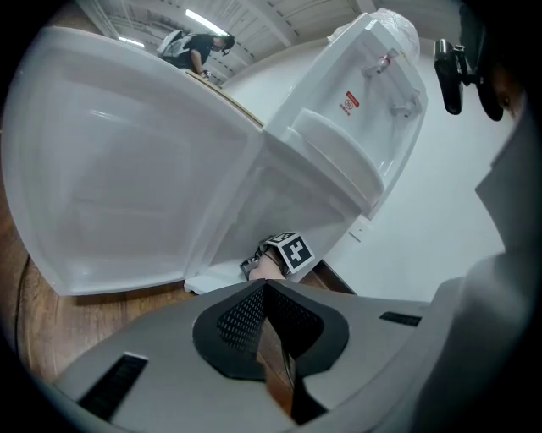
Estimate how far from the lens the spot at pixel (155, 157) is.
Around 11.2 cm.
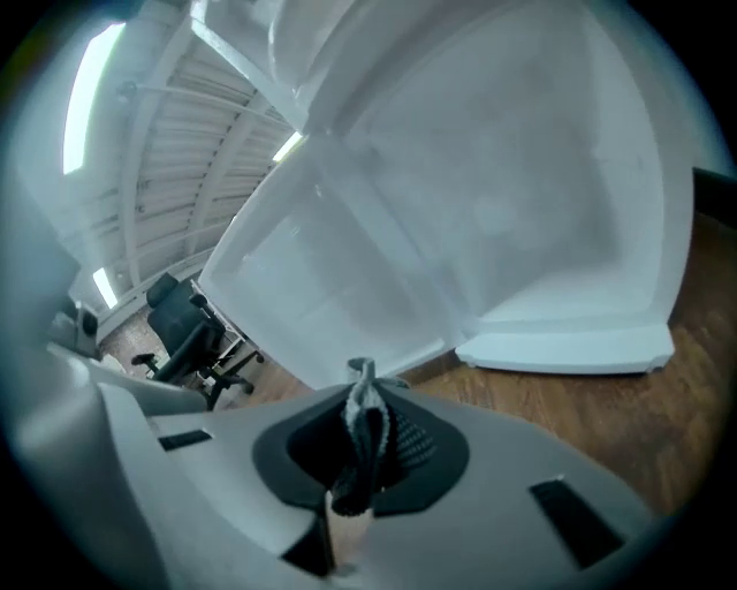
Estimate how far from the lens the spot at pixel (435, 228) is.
Around 16.9 cm.
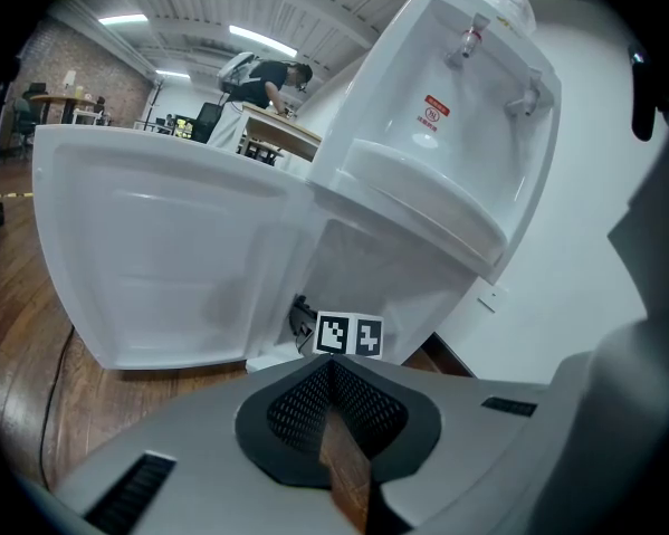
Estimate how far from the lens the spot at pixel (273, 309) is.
Around 25.0 cm.
